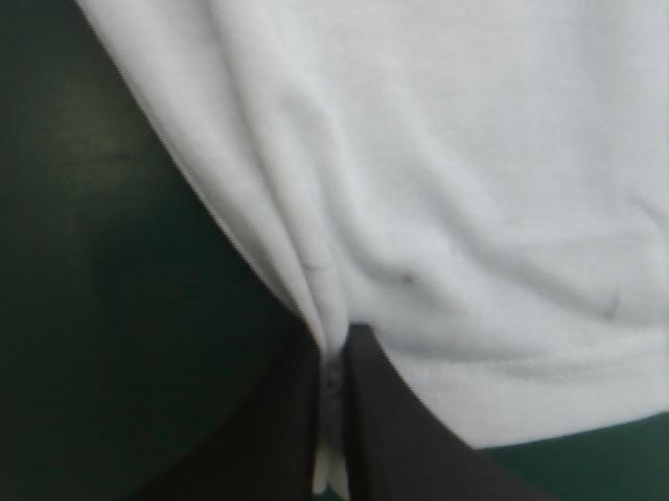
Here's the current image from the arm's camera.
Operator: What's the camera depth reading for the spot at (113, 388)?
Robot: Approx. 11 cm
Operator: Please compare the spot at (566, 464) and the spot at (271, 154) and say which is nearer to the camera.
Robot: The spot at (271, 154)
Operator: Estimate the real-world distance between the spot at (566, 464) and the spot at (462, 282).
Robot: Approx. 6 cm
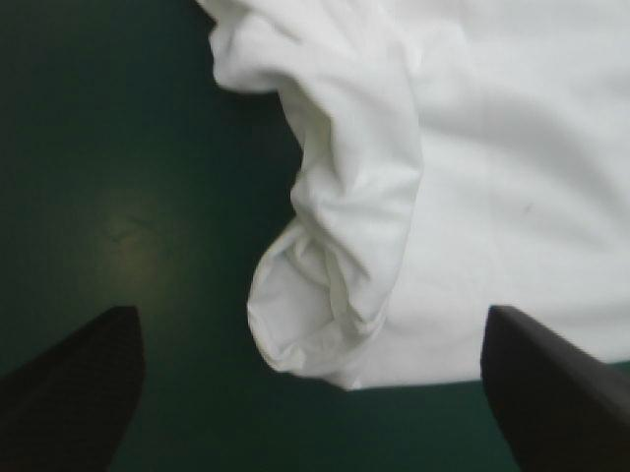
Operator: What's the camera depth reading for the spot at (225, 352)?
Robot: Approx. 26 cm
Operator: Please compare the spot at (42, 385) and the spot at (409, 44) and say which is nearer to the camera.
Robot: The spot at (42, 385)
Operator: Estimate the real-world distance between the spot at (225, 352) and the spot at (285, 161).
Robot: Approx. 11 cm
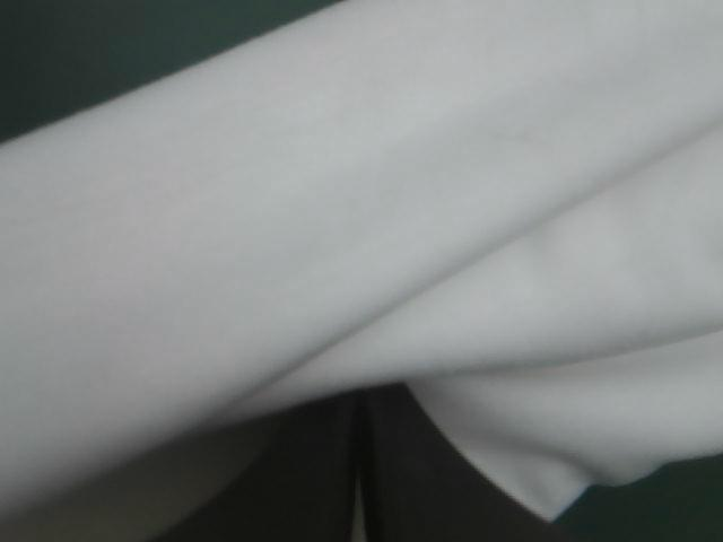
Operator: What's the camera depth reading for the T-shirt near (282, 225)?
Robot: Approx. 7 cm
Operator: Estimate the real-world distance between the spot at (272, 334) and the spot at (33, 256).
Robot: Approx. 3 cm
